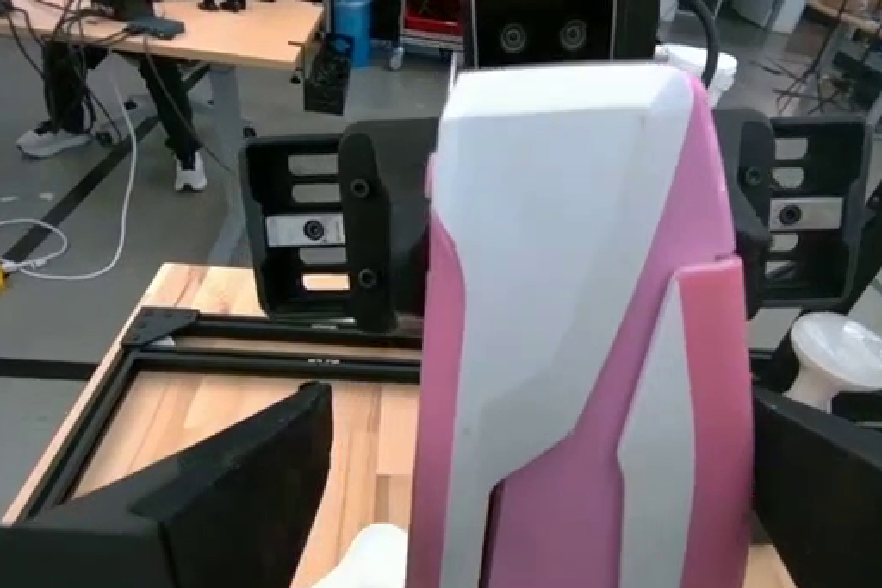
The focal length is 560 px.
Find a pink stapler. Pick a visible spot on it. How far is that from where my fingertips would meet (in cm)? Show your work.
Where the fingertips would meet: at (537, 413), depth ≈ 11.0 cm
Pink stapler: at (581, 494), depth ≈ 8.8 cm
Forward = object depth - fingertip depth = 8.8 - 11.0 = -2.2 cm
Right of the fingertips ≈ 0.5 cm
Down from the fingertips ≈ 0.9 cm
Total distance = √(forward² + right² + down²) = √((-2.2)² + 0.5² + 0.9²) = 2.4 cm
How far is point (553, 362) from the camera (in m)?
0.083
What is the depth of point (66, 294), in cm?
184.7
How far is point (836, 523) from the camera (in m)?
0.078
